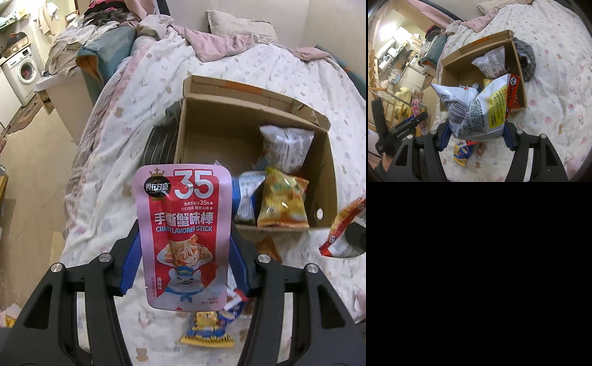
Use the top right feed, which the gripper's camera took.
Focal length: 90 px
Looking at this photo, what's the depth of the crinkled bag at (474, 106)?
Answer:
77mm
Figure out the depth difference between the spot at pixel (486, 35) and the closer spot at pixel (512, 71)
Answer:
256mm
Need the farther of the spot at pixel (452, 97) and the spot at pixel (497, 22) from the camera.
Answer:
the spot at pixel (497, 22)
Of the spot at pixel (414, 80) and the spot at pixel (466, 157), which lies nearer to the camera?
Answer:
the spot at pixel (466, 157)
For this image, is the spot at pixel (418, 32) less than 1000mm away from the camera? True or false?
Answer:
false
How far does the spot at pixel (486, 35) sit from the crinkled bag at (474, 106)?
Answer:
625mm
What's the straight distance from the spot at pixel (418, 32) over to the spot at pixel (497, 22)?
Answer:
3178mm
